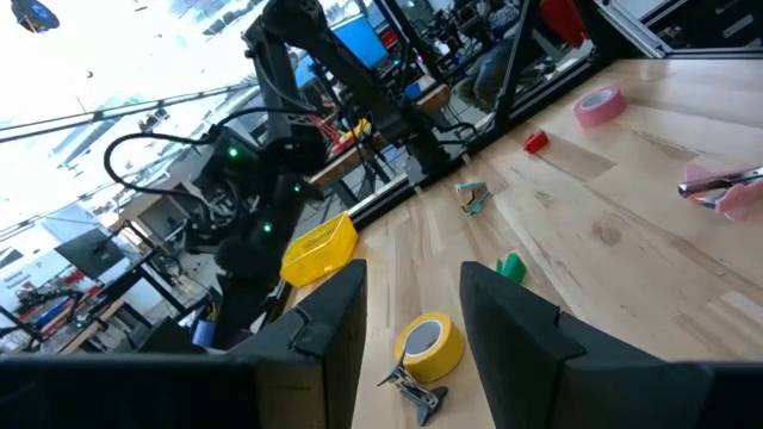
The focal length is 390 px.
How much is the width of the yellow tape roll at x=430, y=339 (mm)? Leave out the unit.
56
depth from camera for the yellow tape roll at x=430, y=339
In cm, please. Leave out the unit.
35.0
